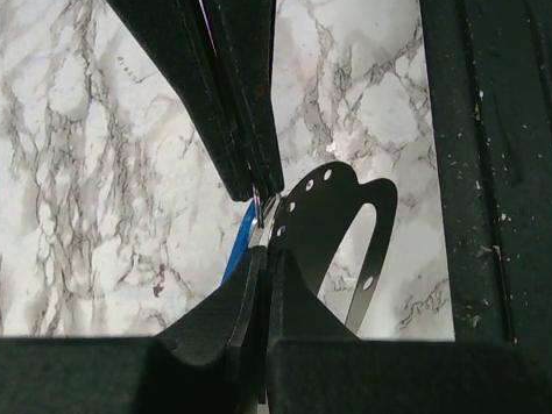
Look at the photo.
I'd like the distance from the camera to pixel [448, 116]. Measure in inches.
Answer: about 12.5 in
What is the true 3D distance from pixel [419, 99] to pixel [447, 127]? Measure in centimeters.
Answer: about 2.8 cm
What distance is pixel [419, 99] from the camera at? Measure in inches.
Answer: about 12.6 in
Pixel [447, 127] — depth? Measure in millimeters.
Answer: about 316 mm
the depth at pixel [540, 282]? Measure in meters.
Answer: about 0.263 m
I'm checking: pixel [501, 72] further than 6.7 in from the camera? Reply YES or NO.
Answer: YES
